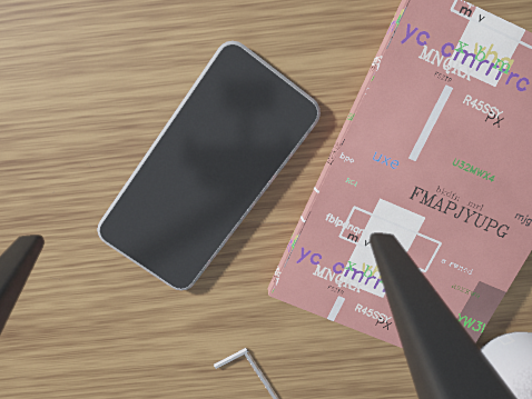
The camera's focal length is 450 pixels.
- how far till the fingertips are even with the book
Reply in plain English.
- Roughly 13.3 centimetres.
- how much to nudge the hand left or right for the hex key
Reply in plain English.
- Close to 1.9 centimetres to the right.
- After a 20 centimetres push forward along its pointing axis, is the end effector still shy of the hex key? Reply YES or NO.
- NO
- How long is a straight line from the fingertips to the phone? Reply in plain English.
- 15.4 centimetres.
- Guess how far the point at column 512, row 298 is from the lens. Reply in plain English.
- Looks like 29.5 centimetres.
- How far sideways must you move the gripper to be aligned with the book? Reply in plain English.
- I'd say 11.6 centimetres to the right.
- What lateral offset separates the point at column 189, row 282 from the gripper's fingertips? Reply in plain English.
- Probably 2.5 centimetres to the left.
